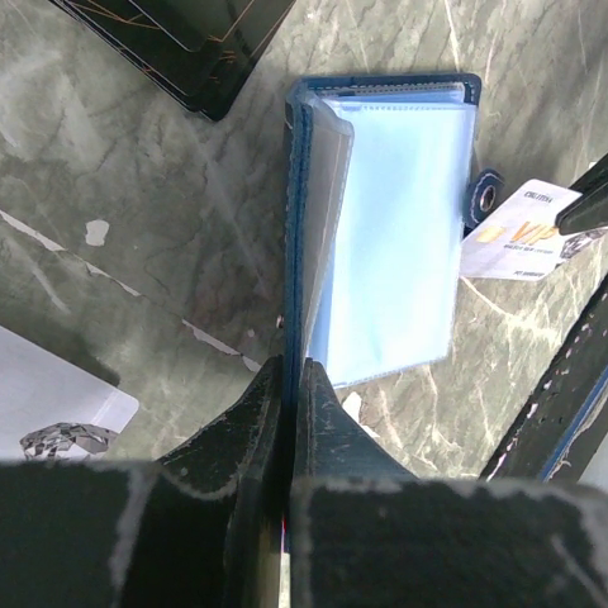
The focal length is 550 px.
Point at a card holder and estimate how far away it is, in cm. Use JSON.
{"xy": [383, 127], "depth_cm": 17.7}
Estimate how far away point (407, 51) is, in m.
0.18
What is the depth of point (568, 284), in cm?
30.2
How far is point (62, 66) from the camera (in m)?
0.13
